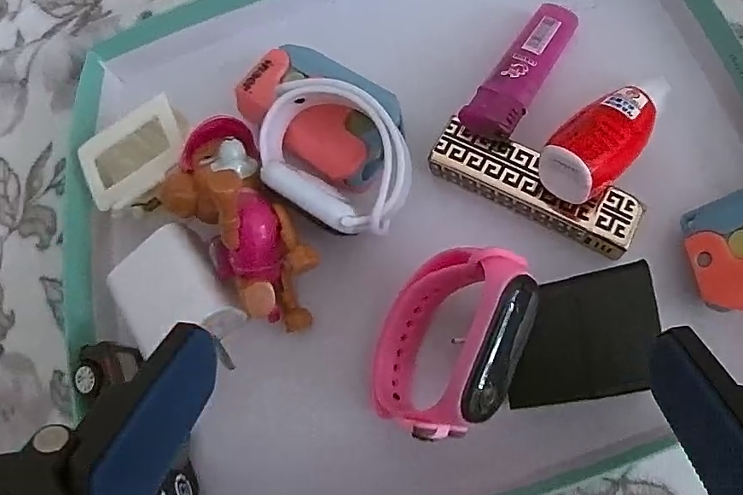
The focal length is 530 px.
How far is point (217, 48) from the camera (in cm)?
24.6
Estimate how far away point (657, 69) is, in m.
0.217
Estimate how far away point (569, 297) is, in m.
0.154
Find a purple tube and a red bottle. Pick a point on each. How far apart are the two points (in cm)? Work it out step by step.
Purple tube: pixel (511, 86), depth ≈ 19.2 cm
Red bottle: pixel (600, 140), depth ≈ 16.6 cm
Gap across the image ≈ 3.3 cm
Depth gap = 19.2 - 16.6 = 2.6 cm
Distance = √(gap across the image² + depth gap²) = √(3.3² + 2.6²) = 4.2 cm
